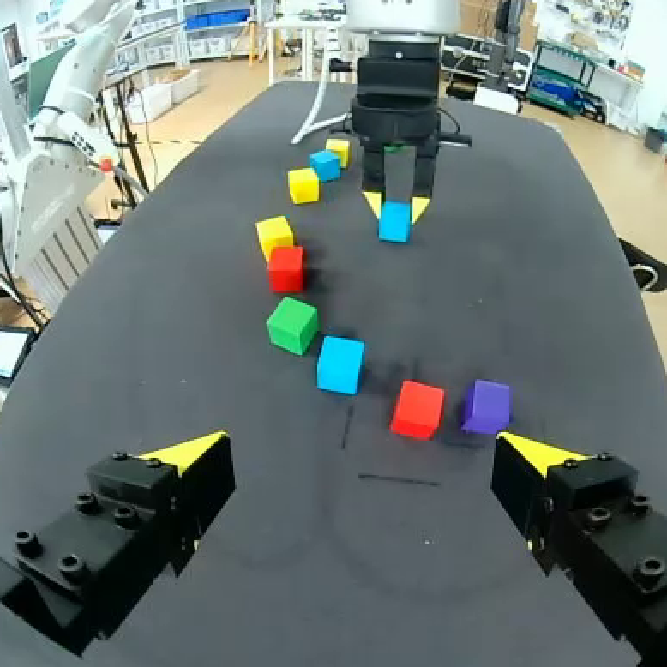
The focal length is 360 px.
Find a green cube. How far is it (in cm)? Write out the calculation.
Position in the image: (294, 323)
Edge pixels: (281, 347), (303, 304)
Apparent size = sqrt((303 - 281)^2 + (347 - 304)^2) = 48 px
Physical size ≈ 3.9 cm
Depth = focal length * physical size / apparent size = 360 * 3.9 / 48 = 29.2 cm
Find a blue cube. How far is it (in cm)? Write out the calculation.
Position in the image: (340, 357)
Edge pixels: (334, 392), (344, 338)
Apparent size = sqrt((344 - 334)^2 + (392 - 338)^2) = 55 px
Physical size ≈ 4.1 cm
Depth = focal length * physical size / apparent size = 360 * 4.1 / 55 = 26.8 cm
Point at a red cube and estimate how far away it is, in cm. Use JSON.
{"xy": [420, 405], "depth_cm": 24.0}
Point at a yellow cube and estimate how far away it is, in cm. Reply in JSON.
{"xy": [275, 234], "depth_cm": 33.5}
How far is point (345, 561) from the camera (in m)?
0.194
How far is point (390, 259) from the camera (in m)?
0.365
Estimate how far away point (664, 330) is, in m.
1.355
